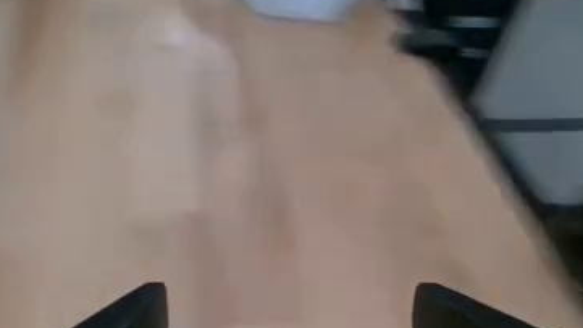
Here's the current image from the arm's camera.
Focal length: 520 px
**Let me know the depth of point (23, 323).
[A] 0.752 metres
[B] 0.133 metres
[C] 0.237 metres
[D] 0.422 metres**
C

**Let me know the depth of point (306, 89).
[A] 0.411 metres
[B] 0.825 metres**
A

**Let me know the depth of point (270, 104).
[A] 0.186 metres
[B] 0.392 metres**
B

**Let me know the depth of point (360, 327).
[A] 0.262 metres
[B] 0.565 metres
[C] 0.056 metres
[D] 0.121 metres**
A

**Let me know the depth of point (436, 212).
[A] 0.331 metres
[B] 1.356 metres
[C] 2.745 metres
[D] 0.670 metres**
A

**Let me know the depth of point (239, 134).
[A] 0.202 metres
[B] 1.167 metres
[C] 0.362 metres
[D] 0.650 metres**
C

